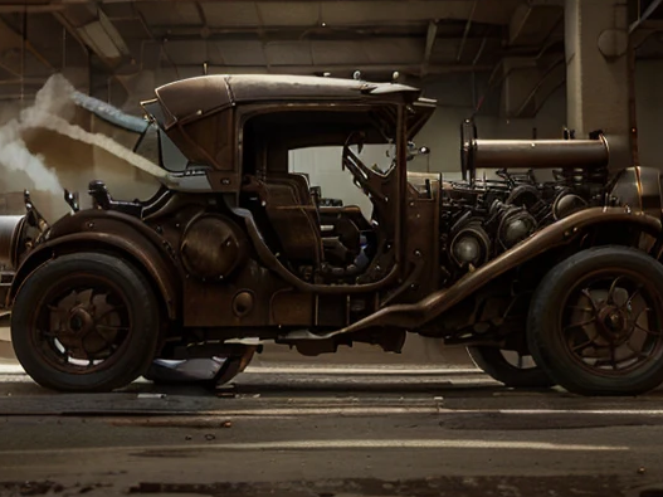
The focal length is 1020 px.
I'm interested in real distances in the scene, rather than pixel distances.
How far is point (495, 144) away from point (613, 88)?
23.0 feet

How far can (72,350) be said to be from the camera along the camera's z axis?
6093 millimetres

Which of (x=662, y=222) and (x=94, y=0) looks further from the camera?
(x=94, y=0)

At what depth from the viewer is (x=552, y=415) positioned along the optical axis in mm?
4528

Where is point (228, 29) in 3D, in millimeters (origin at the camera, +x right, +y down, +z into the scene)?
(-1829, -3880, 18146)

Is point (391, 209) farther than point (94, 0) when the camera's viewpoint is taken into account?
No

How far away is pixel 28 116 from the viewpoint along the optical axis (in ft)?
62.3

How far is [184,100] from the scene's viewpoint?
247 inches

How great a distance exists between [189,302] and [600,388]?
2.44 meters

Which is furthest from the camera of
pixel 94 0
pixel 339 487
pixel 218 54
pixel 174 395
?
pixel 218 54

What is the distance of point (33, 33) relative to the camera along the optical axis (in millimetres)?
17926

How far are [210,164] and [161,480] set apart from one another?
3.65 m

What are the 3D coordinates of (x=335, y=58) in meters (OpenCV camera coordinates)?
(0.07, -3.60, 19.40)

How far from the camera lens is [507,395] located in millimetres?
5824

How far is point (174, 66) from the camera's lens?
20.1 meters

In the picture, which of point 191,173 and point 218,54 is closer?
point 191,173

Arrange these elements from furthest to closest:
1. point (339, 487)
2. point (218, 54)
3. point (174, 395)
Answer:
point (218, 54), point (174, 395), point (339, 487)

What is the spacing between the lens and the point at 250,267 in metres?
6.16

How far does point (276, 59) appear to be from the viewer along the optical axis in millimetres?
19581

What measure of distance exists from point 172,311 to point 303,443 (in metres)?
2.70

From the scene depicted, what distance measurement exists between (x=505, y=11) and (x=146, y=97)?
6982mm

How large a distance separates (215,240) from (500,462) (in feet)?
10.8

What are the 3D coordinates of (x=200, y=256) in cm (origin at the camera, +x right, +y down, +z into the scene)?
(-77, 4, 605)
